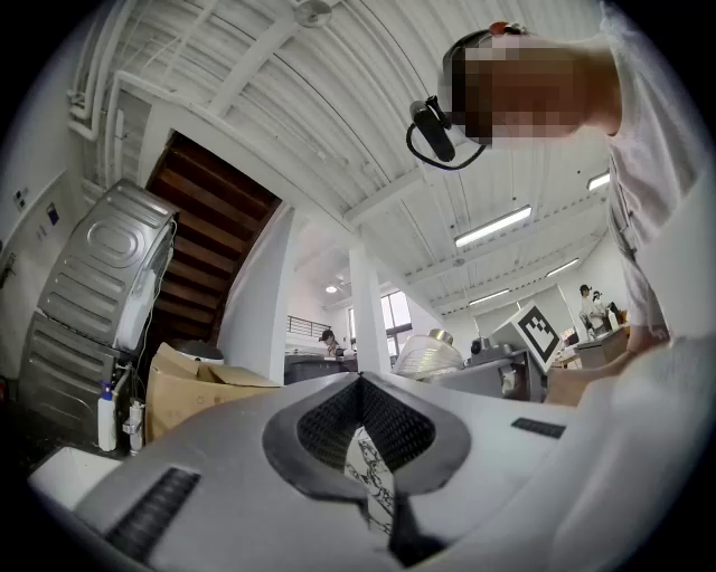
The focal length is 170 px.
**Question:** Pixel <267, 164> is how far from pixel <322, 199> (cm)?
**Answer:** 62.6 cm

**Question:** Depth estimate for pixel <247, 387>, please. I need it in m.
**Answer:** 0.539 m

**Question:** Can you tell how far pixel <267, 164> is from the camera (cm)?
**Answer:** 117.8 cm

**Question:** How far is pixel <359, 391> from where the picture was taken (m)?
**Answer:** 0.100 m

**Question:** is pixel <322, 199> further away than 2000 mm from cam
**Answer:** no

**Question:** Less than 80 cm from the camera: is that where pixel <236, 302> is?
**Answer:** no

